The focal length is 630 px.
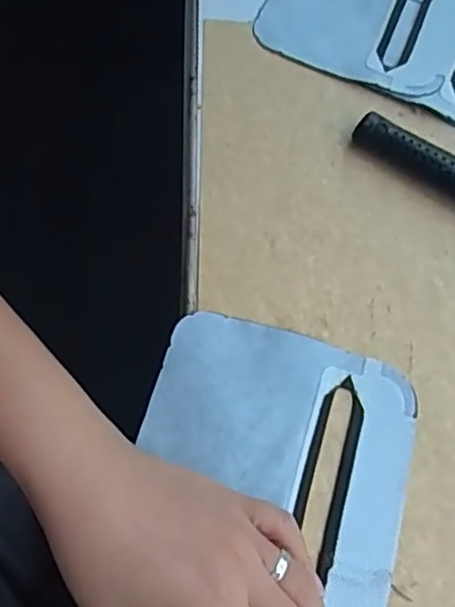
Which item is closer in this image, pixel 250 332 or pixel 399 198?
pixel 250 332

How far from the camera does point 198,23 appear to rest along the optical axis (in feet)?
1.34

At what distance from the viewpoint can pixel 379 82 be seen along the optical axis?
1.336 ft

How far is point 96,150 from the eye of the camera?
1.64 meters

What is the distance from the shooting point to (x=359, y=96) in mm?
405

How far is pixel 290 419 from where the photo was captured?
31.5cm

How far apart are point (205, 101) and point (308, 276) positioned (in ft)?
0.43

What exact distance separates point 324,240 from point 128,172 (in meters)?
1.30

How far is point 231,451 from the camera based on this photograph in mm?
306

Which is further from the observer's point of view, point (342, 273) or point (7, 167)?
point (7, 167)

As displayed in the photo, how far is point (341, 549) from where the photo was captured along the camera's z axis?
29.5 cm

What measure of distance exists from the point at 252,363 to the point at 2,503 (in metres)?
0.25

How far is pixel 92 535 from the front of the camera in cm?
23.8

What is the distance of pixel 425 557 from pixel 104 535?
0.15 metres

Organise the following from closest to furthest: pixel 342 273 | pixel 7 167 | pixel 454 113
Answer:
pixel 342 273 → pixel 454 113 → pixel 7 167

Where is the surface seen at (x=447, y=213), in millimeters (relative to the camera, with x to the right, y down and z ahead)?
(127, -53, 379)

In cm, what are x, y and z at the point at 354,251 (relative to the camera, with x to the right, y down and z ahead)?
(7.0, -3.0, 36.1)

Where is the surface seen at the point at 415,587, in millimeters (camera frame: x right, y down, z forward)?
(85, 130, 295)

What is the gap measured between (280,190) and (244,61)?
0.325 feet

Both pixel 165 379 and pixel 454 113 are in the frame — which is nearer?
pixel 165 379

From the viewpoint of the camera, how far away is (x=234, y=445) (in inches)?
12.08

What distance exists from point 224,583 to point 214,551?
12 millimetres

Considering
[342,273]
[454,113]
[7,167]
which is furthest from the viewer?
[7,167]
